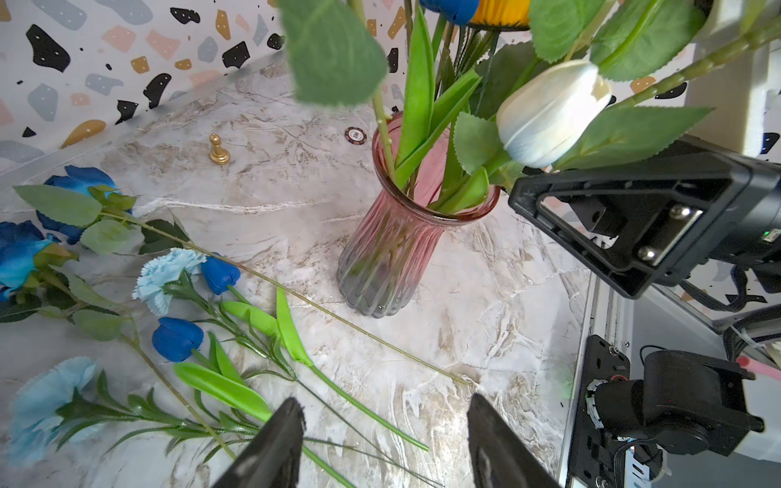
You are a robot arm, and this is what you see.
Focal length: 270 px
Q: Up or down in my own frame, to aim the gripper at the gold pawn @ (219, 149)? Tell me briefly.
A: Move up.
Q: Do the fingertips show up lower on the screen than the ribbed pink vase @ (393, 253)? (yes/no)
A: Yes.
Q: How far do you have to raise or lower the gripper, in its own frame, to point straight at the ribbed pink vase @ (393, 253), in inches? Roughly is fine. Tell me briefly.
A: Go 1 inch down.
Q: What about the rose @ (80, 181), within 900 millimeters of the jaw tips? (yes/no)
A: yes
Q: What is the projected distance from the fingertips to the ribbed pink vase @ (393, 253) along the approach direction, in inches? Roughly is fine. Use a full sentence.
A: In the pointing direction, the distance still to close between the jaws and the ribbed pink vase @ (393, 253) is 7 inches.
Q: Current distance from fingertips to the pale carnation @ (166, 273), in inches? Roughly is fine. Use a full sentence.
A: The straight-line distance between the gripper tips and the pale carnation @ (166, 273) is 11 inches.
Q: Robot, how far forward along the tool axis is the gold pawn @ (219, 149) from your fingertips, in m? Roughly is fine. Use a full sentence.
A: Depth-wise, along the approach, the gold pawn @ (219, 149) lies in front of the fingers by 0.35 meters.
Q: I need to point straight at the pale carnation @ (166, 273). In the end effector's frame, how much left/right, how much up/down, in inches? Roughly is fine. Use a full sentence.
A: It's 8 inches to the left and 2 inches down in the gripper's frame.
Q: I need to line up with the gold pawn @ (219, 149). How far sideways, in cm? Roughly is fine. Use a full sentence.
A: The side offset from the fingertips to the gold pawn @ (219, 149) works out to 24 centimeters to the left.
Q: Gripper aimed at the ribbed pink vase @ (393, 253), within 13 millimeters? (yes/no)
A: no
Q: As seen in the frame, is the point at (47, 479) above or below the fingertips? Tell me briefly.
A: In the frame, the point at (47, 479) is below the fingertips.
